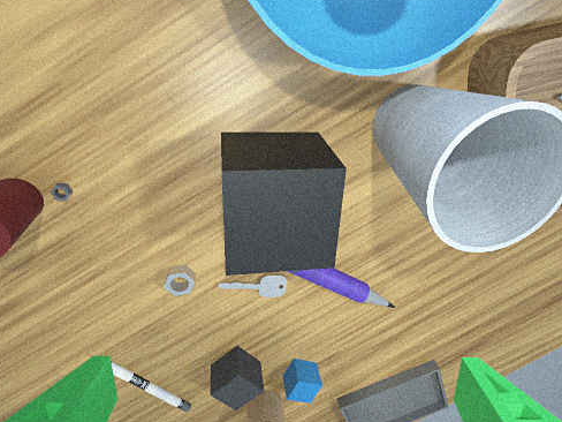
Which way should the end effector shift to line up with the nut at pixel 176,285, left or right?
Left

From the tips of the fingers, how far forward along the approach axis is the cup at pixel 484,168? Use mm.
140 mm

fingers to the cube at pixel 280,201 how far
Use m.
0.109 m

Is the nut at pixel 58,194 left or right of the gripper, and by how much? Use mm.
Left 144 mm

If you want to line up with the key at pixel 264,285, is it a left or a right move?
Left

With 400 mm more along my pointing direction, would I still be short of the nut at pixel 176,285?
No

